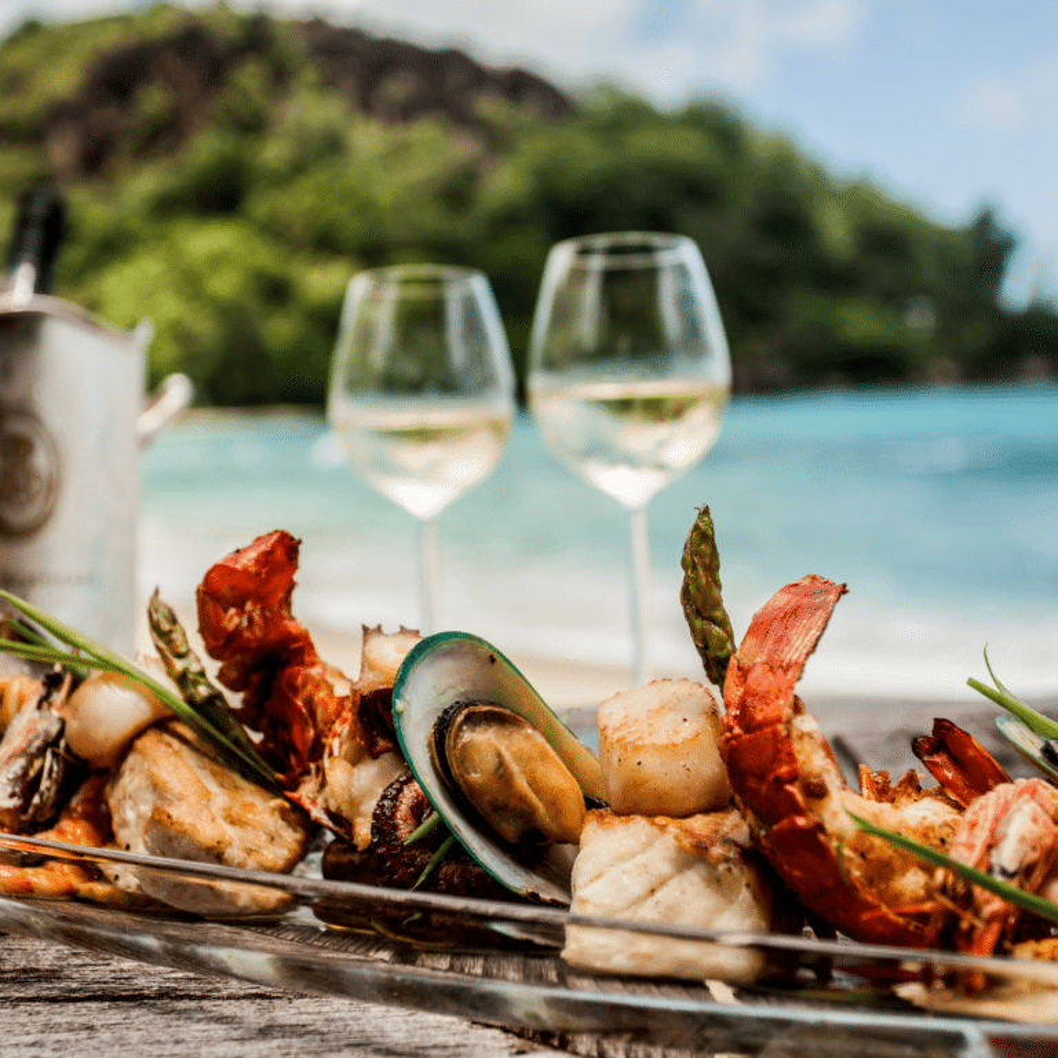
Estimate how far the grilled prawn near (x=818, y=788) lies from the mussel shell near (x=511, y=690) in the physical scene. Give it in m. about 0.119 m
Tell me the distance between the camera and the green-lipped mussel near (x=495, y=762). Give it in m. about 0.482 m
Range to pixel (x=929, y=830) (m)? about 0.459 m
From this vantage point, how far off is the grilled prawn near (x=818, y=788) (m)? about 0.432 m
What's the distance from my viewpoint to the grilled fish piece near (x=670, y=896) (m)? about 0.439 m
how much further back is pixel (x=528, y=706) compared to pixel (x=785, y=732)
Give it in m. about 0.085 m
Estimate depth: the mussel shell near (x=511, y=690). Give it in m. about 0.516 m
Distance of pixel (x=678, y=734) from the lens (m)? about 0.477 m
